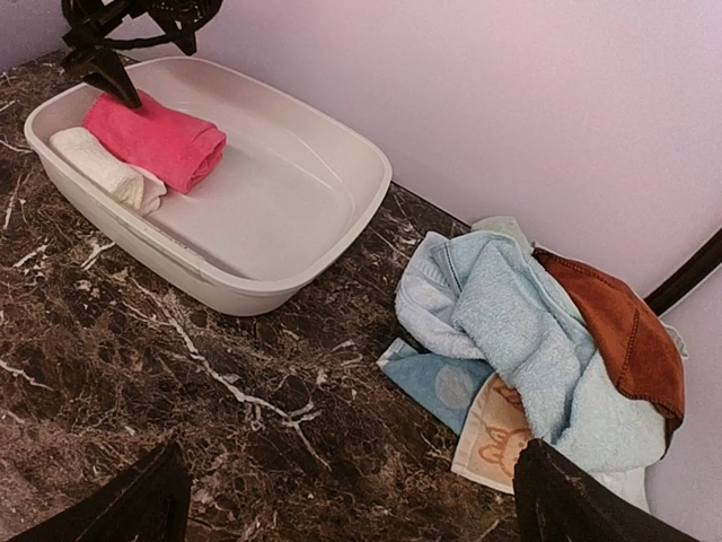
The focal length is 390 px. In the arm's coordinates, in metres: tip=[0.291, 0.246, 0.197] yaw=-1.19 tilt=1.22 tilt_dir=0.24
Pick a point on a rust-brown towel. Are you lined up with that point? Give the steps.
Rust-brown towel: at (643, 360)
Where the gripper would land, going straight down: (256, 521)
Error right in the image ≈ 0.310 m
Error up in the image ≈ 0.105 m
Image right, in the arm's axes = (cos(yaw), sin(yaw)) = (cos(-1.19), sin(-1.19)) = (0.372, -0.928)
Image up, in the arm's axes = (-sin(yaw), cos(yaw)) = (0.928, 0.372)
Move = error right × image right + error up × image up = 0.310 × (0.372, -0.928) + 0.105 × (0.928, 0.372) = (0.213, -0.249) m
Target = tip + move = (0.291, 0.246) + (0.213, -0.249) = (0.504, -0.003) m
Distance to move = √(0.213² + (-0.249)²) = 0.328 m
Lined up (within 0.02 m)? 0.328 ≥ 0.02, so no
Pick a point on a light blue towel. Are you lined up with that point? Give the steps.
Light blue towel: at (445, 384)
Where the gripper would land, going straight down: (256, 521)
Error right in the image ≈ 0.153 m
Error up in the image ≈ 0.126 m
Image right, in the arm's axes = (cos(yaw), sin(yaw)) = (cos(-1.19), sin(-1.19)) = (0.372, -0.928)
Image up, in the arm's axes = (-sin(yaw), cos(yaw)) = (0.928, 0.372)
Move = error right × image right + error up × image up = 0.153 × (0.372, -0.928) + 0.126 × (0.928, 0.372) = (0.174, -0.095) m
Target = tip + move = (0.291, 0.246) + (0.174, -0.095) = (0.465, 0.151) m
Distance to move = √(0.174² + (-0.095)²) = 0.198 m
Lined up (within 0.02 m)? 0.198 ≥ 0.02, so no
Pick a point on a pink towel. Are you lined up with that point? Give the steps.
Pink towel: at (166, 141)
Where the gripper would land, going straight down: (256, 521)
Error right in the image ≈ -0.151 m
Error up in the image ≈ 0.298 m
Image right, in the arm's axes = (cos(yaw), sin(yaw)) = (cos(-1.19), sin(-1.19)) = (0.372, -0.928)
Image up, in the arm's axes = (-sin(yaw), cos(yaw)) = (0.928, 0.372)
Move = error right × image right + error up × image up = -0.151 × (0.372, -0.928) + 0.298 × (0.928, 0.372) = (0.220, 0.251) m
Target = tip + move = (0.291, 0.246) + (0.220, 0.251) = (0.511, 0.497) m
Distance to move = √(0.220² + 0.251²) = 0.334 m
Lined up (within 0.02 m)? 0.334 ≥ 0.02, so no
